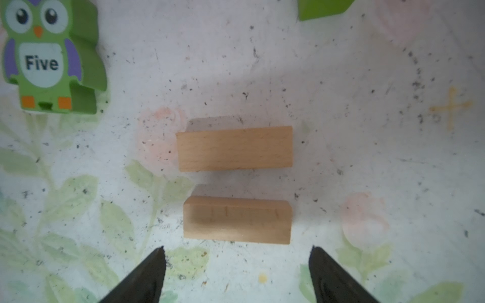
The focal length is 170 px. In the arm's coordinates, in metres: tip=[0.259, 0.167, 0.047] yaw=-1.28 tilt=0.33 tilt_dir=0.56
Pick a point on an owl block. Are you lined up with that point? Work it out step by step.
Owl block: pixel (51, 60)
Spot straight below the gripper: (238, 234)
Offset right in the picture ≈ -0.116 m
Offset up in the picture ≈ 0.106 m
Picture right, in the arm's axes = (cos(yaw), sin(yaw)) = (cos(-1.28), sin(-1.28)) = (0.287, -0.958)
Picture up, in the arm's axes = (-sin(yaw), cos(yaw)) = (0.958, 0.287)
Move = offset right * picture right + offset up * picture up = -0.116 * (0.287, -0.958) + 0.106 * (0.958, 0.287) = (0.068, 0.142) m
Target = tip + move = (0.259, 0.167) + (0.068, 0.142) = (0.327, 0.309) m
Length of the move = sqrt(0.068^2 + 0.142^2) = 0.157 m
Lined up (within 0.02 m)? 0.157 >= 0.02, so no
